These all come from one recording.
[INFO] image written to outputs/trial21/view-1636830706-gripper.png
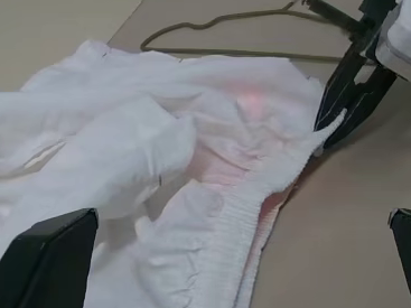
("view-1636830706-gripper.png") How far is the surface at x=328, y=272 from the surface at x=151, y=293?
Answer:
Approx. 10.2 cm.
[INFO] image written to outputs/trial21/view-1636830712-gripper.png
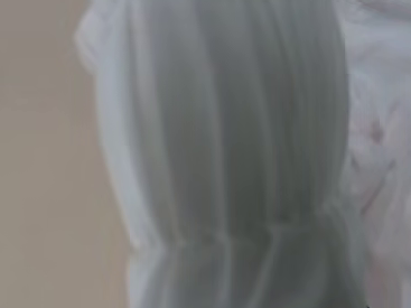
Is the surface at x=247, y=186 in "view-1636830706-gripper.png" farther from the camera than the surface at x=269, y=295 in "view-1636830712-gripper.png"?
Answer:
Yep.
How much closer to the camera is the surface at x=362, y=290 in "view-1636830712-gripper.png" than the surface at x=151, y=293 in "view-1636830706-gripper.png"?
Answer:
17.7 cm.
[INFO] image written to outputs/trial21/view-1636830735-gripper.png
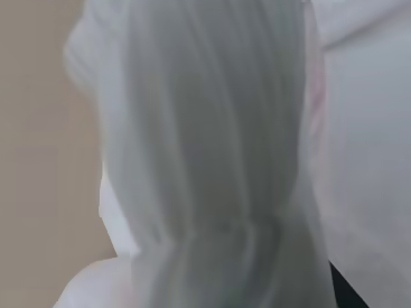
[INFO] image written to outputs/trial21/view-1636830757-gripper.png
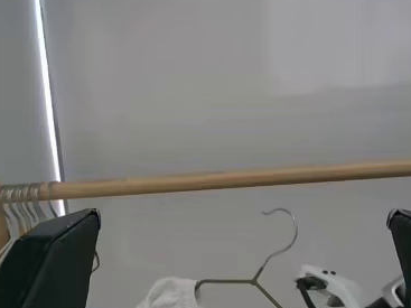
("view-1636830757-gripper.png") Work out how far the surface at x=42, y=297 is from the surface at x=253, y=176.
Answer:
Approx. 61.5 cm.
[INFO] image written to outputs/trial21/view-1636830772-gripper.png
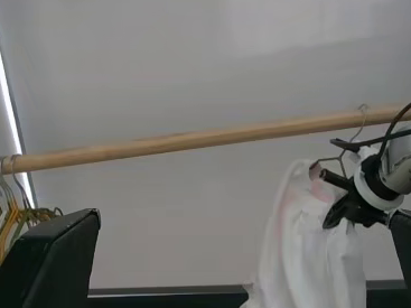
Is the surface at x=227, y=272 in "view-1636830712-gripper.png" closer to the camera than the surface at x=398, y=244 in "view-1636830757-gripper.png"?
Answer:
Yep.
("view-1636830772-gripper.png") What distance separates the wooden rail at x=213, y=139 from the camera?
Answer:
Approx. 68.5 cm.
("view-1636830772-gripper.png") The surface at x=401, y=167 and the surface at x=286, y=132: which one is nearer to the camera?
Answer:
The surface at x=401, y=167.
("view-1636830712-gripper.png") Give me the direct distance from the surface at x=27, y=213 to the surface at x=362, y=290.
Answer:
Approx. 21.6 cm.
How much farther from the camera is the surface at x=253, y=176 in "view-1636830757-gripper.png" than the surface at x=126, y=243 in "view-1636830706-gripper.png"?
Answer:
40.0 cm.
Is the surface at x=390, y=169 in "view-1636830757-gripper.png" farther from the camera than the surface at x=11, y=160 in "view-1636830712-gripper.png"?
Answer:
Yep.
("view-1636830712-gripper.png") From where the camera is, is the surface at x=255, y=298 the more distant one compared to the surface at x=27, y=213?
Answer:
Nope.
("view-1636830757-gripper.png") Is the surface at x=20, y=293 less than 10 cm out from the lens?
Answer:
Yep.
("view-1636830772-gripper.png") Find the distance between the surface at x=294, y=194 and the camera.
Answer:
Approx. 60.4 cm.
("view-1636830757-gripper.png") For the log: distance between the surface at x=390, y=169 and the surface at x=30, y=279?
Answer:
Approx. 63.6 cm.
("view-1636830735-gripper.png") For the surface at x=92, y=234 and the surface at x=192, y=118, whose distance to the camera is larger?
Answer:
The surface at x=92, y=234.
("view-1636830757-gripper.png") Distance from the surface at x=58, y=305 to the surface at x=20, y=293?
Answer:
Approx. 1.2 cm.
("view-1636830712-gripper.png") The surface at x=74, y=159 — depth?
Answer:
Approx. 24.4 cm.
